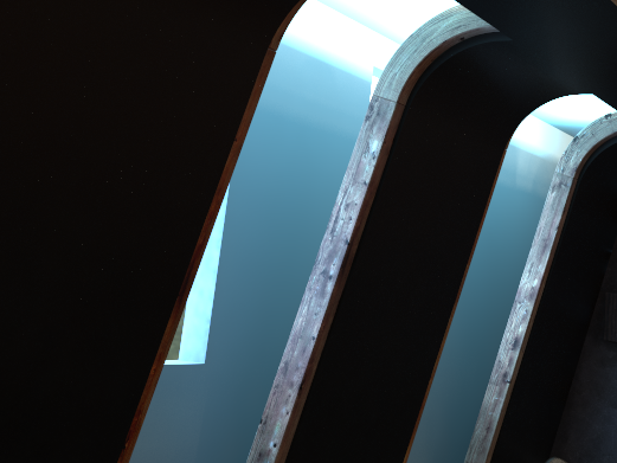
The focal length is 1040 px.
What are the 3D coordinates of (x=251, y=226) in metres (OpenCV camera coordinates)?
(-0.37, -0.04, 7.01)

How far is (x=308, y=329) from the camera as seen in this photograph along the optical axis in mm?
6257

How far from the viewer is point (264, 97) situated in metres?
7.00

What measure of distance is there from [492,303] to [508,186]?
3.93 ft

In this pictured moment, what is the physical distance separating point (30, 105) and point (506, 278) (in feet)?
24.7

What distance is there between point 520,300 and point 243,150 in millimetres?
3312

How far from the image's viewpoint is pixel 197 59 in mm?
4562

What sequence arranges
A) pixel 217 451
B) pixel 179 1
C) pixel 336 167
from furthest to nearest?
pixel 336 167 → pixel 217 451 → pixel 179 1

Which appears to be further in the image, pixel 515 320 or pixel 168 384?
pixel 515 320

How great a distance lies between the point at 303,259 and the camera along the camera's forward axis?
7.56 m

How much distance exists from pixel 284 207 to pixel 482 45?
1987mm

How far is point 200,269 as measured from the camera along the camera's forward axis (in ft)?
22.3

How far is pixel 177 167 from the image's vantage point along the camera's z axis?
4.71m

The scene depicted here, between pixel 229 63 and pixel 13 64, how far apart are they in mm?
1158

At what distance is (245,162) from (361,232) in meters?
1.07

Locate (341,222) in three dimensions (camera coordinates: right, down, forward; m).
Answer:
(0.19, -0.05, 6.21)

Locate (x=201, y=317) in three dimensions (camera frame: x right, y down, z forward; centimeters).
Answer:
(-64, 51, 676)

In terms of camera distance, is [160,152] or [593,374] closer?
[160,152]

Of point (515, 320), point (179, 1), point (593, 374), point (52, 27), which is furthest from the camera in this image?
point (593, 374)

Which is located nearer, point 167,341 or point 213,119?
point 213,119

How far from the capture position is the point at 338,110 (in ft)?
25.6

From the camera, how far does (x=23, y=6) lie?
3752mm

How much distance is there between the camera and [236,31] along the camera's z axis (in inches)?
185
